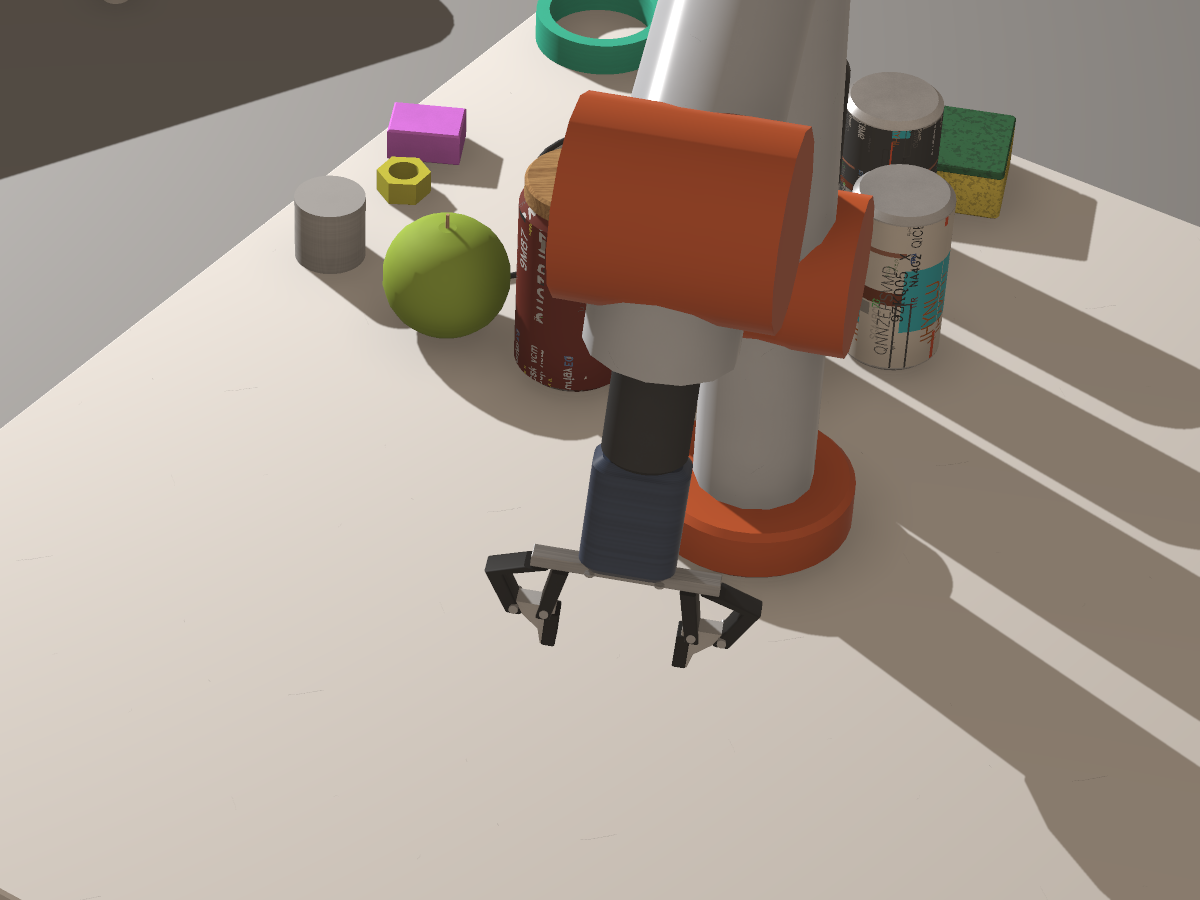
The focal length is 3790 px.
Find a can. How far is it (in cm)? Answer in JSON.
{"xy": [904, 266], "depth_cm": 239.8}
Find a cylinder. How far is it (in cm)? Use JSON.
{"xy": [330, 224], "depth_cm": 248.7}
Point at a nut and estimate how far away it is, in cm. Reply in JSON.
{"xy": [403, 180], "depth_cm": 257.0}
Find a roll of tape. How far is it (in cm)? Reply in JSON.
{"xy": [588, 48], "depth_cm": 269.8}
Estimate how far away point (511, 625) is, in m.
2.249
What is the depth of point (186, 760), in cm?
214.9
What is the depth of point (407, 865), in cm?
209.2
